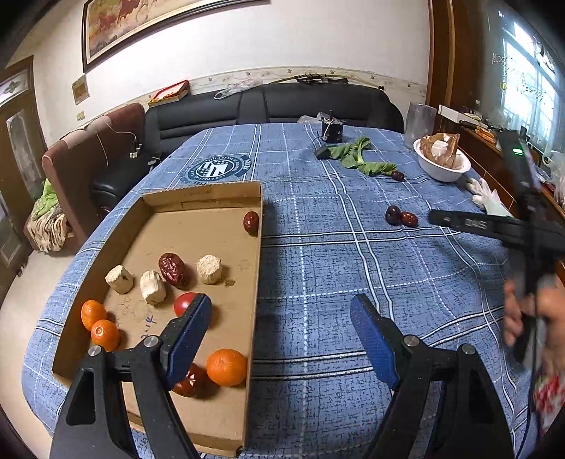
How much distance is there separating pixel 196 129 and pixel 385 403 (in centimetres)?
157.7

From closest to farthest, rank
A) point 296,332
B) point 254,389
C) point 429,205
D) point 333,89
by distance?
1. point 254,389
2. point 296,332
3. point 429,205
4. point 333,89

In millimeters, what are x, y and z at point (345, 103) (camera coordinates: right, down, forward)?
(402, -839, 1125)

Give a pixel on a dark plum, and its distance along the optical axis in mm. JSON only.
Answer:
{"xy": [393, 214], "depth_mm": 272}

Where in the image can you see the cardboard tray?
(255, 268)

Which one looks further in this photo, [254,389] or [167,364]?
[254,389]

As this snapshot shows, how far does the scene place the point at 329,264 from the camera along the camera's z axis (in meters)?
0.234

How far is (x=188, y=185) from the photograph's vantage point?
14.74 inches

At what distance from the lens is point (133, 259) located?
0.794 ft

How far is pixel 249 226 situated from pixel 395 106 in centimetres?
145.0

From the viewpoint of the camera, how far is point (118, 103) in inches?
51.47

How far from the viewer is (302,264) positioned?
23.8cm

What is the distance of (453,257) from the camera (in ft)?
0.754

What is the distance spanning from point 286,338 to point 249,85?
58.02 inches

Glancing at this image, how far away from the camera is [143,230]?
0.286 m

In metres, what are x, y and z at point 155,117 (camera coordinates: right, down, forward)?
(-0.935, -0.896, 1.231)

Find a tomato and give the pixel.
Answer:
(184, 303)

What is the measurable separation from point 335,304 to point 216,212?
0.213 metres

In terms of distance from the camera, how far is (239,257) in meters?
0.244

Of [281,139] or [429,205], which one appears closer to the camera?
[429,205]

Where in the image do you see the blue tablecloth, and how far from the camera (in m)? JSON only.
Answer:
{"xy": [318, 247], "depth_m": 0.257}
